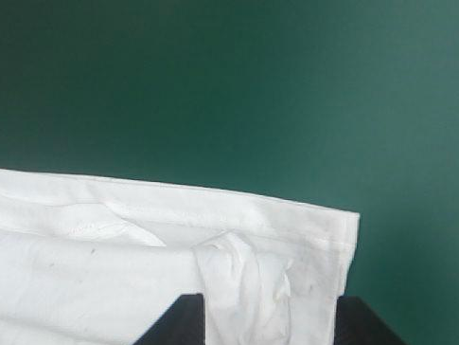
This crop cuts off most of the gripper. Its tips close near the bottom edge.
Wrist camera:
The white fabric near (77, 261) lies to the gripper's left.
The approach-axis offset between the TCP and the white fabric near (77, 261) is 115 mm.
